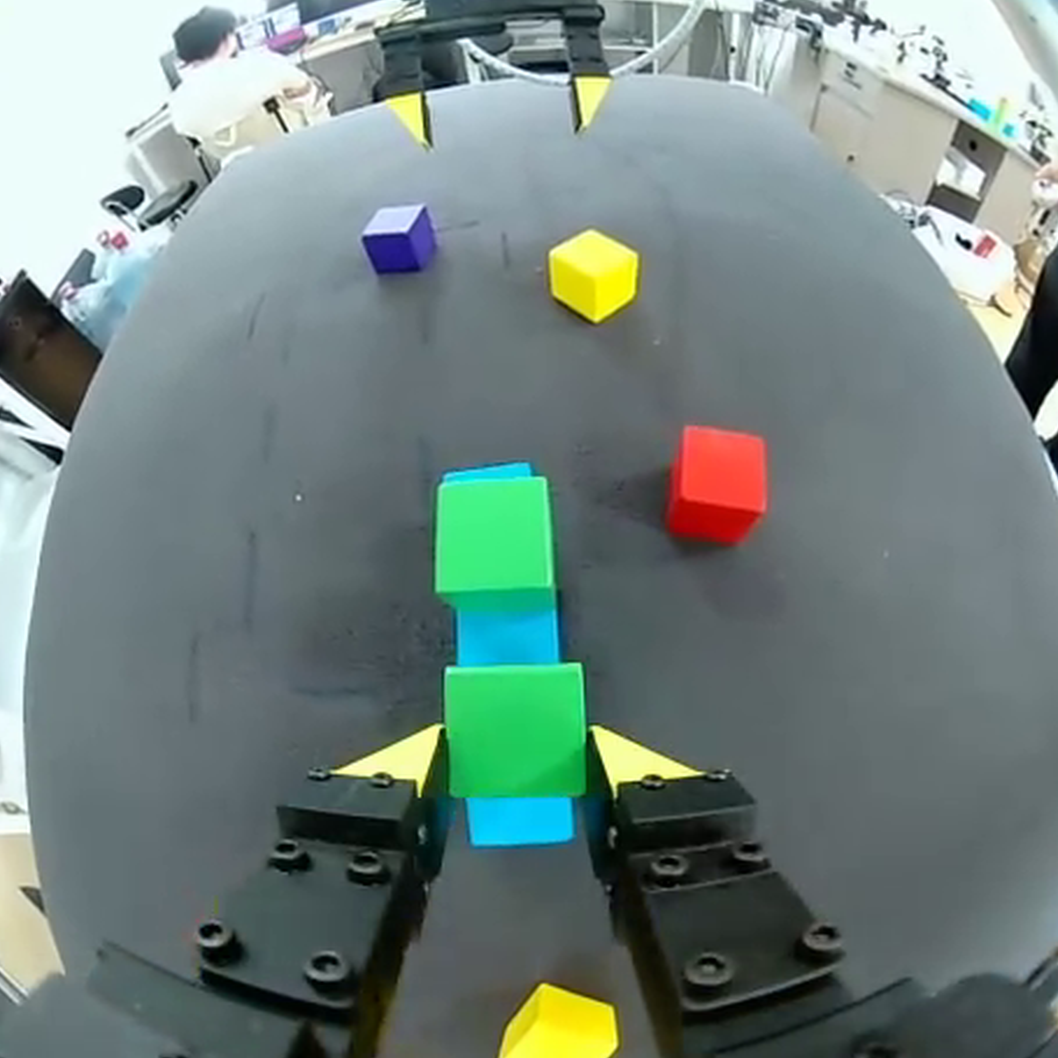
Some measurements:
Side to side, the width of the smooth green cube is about 3 cm.
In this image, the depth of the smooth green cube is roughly 10 cm.
